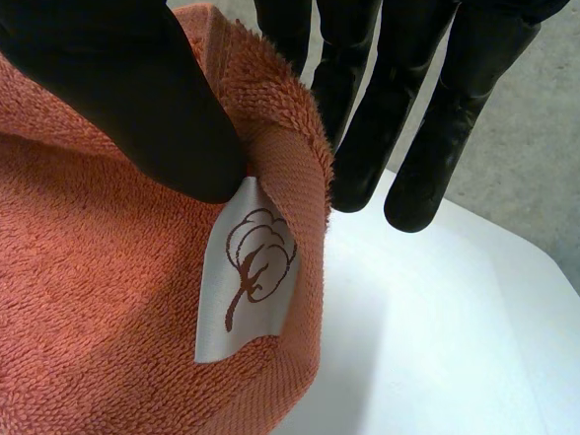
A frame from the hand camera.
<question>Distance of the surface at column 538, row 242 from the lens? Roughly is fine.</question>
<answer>62 cm.</answer>
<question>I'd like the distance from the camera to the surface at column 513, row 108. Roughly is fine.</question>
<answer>57 cm.</answer>
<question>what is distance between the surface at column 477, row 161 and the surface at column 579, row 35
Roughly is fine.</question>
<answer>20 cm.</answer>
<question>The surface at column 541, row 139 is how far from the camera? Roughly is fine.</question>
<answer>57 cm.</answer>
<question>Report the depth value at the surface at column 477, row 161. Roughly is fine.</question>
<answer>61 cm.</answer>
